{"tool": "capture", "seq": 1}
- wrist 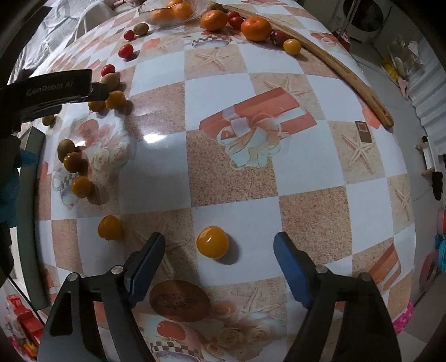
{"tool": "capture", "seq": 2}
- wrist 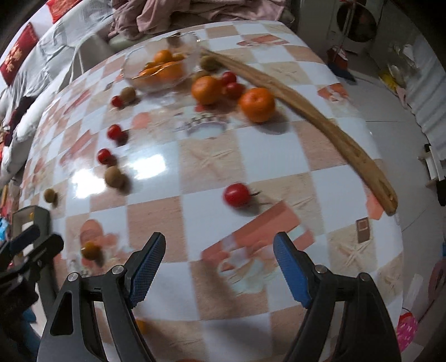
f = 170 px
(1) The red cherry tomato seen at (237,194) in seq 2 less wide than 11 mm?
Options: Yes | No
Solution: No
